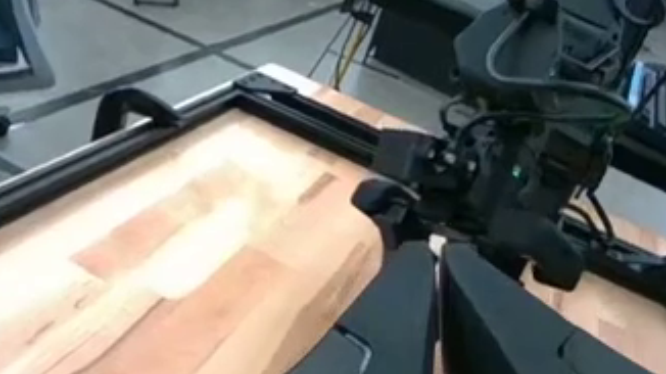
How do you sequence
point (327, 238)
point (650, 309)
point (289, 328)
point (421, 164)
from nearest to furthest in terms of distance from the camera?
point (421, 164), point (289, 328), point (327, 238), point (650, 309)

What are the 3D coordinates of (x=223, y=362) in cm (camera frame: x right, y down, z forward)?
(-7.0, 11.4, 44.1)

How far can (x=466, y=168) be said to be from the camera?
1.427 feet

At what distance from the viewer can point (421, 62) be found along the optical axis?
335.8 cm

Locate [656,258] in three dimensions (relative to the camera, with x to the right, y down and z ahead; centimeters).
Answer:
(34.9, 7.7, 69.5)

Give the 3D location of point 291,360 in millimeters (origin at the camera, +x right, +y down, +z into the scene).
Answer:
(-28, 118, 461)

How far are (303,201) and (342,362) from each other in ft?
1.885

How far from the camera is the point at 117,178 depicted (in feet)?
1.914

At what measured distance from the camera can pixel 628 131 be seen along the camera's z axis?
932mm

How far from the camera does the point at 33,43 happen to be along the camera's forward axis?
159.1 cm

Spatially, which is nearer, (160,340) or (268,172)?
(160,340)

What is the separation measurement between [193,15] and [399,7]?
263.2 cm

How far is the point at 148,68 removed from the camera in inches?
108.81

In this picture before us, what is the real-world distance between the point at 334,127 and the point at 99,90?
6.353 feet

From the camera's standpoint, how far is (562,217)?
0.740 m

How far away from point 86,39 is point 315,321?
8.593 ft

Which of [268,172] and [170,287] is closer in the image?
[170,287]

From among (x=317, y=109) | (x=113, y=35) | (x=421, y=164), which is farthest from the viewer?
(x=113, y=35)

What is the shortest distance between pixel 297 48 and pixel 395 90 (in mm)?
571

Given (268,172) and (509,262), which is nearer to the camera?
(509,262)

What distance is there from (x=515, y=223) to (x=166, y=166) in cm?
34.9

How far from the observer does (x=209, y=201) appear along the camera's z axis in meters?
0.595

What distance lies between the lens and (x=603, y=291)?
66.6 cm
